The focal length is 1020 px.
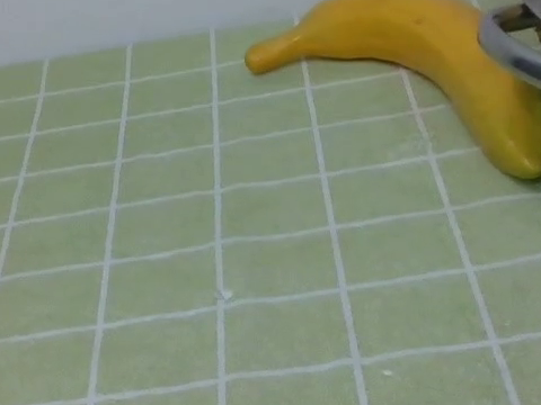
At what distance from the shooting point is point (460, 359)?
1.114 feet

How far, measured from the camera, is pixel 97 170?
0.471 m

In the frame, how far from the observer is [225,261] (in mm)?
401

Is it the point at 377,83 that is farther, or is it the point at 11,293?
the point at 377,83

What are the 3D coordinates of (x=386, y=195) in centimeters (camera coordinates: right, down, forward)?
(4.8, -0.3, 42.2)

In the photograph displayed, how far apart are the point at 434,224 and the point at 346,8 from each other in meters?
0.152

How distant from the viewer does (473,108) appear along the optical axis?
1.429 ft

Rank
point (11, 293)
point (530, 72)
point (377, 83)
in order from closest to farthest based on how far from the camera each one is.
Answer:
point (530, 72) < point (11, 293) < point (377, 83)

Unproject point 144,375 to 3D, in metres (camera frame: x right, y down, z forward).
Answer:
(-0.044, 0.061, 0.355)

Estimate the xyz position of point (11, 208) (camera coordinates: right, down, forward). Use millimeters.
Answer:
(-117, 3, 456)

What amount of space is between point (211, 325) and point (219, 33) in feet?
0.791

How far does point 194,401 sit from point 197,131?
178 millimetres

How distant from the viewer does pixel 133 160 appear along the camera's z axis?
0.473 metres

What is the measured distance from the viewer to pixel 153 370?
0.357 meters

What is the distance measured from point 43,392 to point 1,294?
6.5 centimetres

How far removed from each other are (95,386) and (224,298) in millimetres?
60

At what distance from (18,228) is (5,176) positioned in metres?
0.046

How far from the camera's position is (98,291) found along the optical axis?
397 mm

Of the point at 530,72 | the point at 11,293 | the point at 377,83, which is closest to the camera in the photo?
the point at 530,72

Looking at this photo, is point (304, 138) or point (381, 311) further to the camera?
point (304, 138)

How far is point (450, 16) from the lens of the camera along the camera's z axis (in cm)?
47.4

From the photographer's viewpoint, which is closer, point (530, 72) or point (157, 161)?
point (530, 72)

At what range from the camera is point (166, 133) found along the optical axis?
1.605 feet
